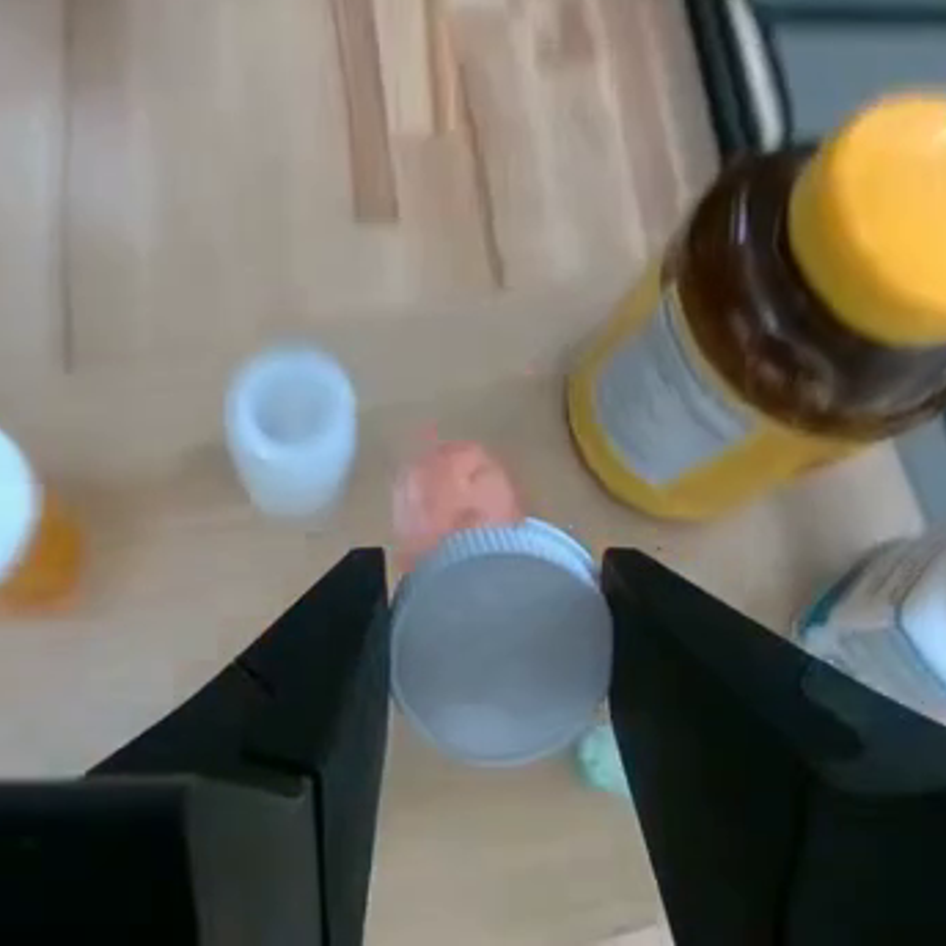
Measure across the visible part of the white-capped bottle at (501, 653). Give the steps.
Physical size ≈ 2.8 cm
Edges: (501, 523), (501, 765)
Size in the image = 765 - 523 = 242 px
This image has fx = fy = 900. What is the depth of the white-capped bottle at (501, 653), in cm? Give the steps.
Depth = focal length × physical size / size in the image = 900 × 2.8 / 242 = 10.4 cm
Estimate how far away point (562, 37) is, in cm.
51.6
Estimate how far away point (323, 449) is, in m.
0.218
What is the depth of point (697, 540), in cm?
28.6
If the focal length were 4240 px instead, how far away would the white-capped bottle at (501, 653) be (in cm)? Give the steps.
Depth = focal length × physical size / size in the image = 4240 × 2.8 / 242 = 49.1 cm
